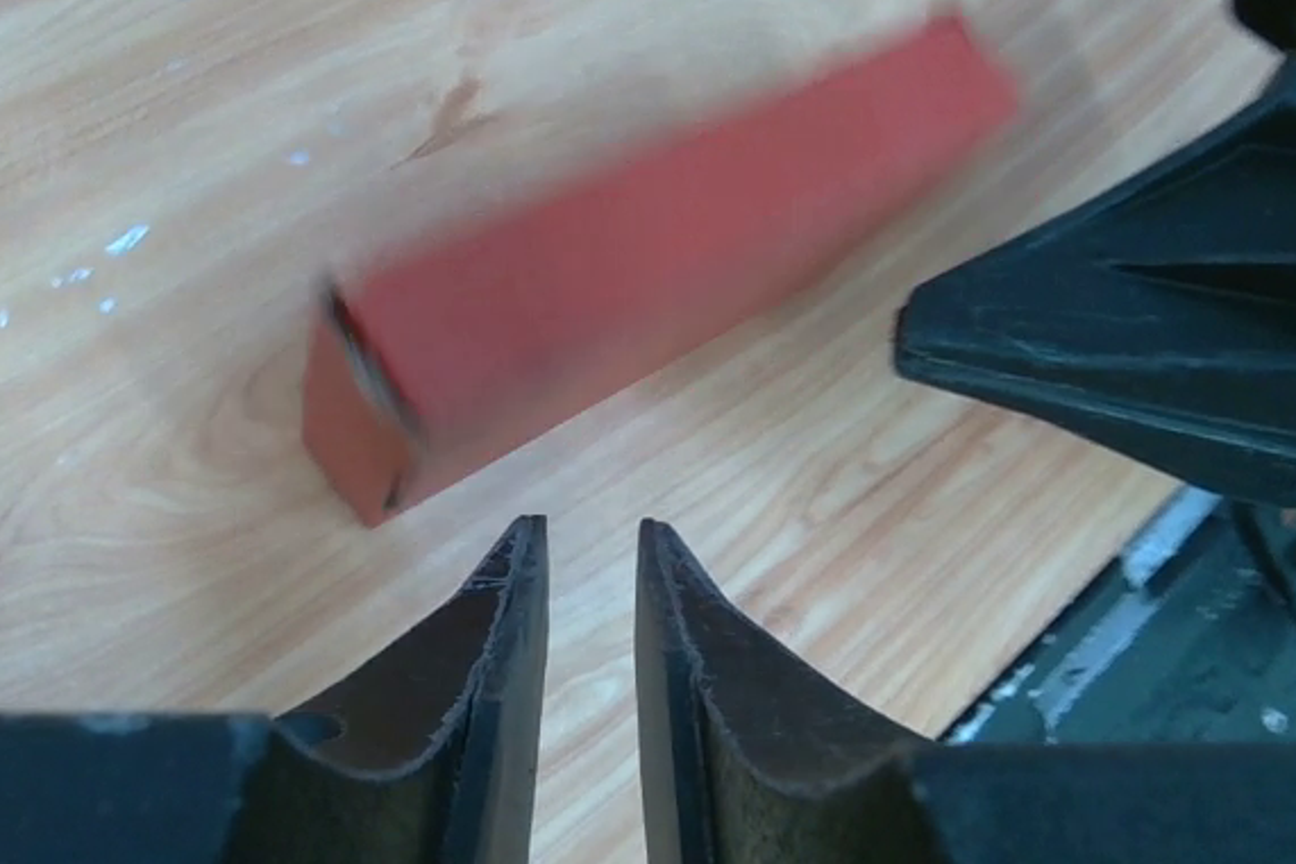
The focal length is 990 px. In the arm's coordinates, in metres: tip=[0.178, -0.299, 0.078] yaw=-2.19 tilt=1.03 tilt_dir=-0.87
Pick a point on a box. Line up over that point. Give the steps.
Box: at (543, 302)
Going straight down, the gripper lands at: (465, 530)
Error right in the picture ≈ -0.012 m (measured parallel to the ground, though from here the point appears right of the landing spot)
Error up in the picture ≈ 0.033 m
Picture right, in the arm's axes = (cos(yaw), sin(yaw)) = (cos(-2.19), sin(-2.19)) = (-0.580, -0.814)
Picture up, in the arm's axes = (-sin(yaw), cos(yaw)) = (0.814, -0.580)
Move = error right × picture right + error up × picture up = -0.012 × (-0.580, -0.814) + 0.033 × (0.814, -0.580) = (0.034, -0.009) m
Goal = tip + move = (0.178, -0.299) + (0.034, -0.009) = (0.212, -0.308) m
Length of the move = √(0.034² + (-0.009)²) = 0.035 m
Already lined up (within 0.02 m)? 0.035 ≥ 0.02, so no
